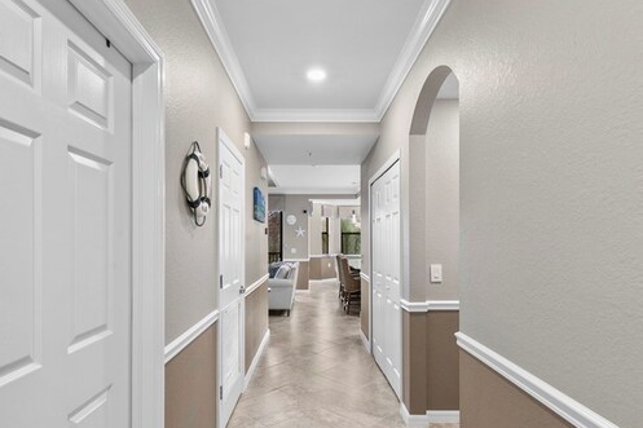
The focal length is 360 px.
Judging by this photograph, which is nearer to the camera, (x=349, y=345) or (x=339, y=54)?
(x=339, y=54)

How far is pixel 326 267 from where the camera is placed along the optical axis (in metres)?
11.6

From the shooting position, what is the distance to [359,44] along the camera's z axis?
254cm

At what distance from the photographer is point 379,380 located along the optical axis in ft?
11.2

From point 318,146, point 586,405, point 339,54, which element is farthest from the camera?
point 318,146

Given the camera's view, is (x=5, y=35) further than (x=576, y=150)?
No

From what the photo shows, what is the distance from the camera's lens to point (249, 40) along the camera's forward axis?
2475 mm

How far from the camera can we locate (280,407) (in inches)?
110

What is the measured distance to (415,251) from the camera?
8.78 feet

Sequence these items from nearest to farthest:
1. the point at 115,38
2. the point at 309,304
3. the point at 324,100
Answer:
the point at 115,38, the point at 324,100, the point at 309,304

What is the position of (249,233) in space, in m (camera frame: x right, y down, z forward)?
(-0.74, 0.21, 3.61)

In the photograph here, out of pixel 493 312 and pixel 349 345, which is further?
pixel 349 345

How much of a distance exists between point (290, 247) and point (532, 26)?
9.12 metres

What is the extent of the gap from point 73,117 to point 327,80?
2.34 meters

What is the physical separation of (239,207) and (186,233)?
4.42ft

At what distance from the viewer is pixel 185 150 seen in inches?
69.4

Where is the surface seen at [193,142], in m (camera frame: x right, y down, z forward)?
(-0.67, -0.36, 1.87)

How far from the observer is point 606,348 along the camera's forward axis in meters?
0.88

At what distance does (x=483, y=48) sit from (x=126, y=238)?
63.3 inches

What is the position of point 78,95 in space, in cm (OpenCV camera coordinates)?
(-72, -35, 107)

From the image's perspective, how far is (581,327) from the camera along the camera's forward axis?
960 mm

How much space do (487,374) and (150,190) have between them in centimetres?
152

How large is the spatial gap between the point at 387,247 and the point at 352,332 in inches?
94.3
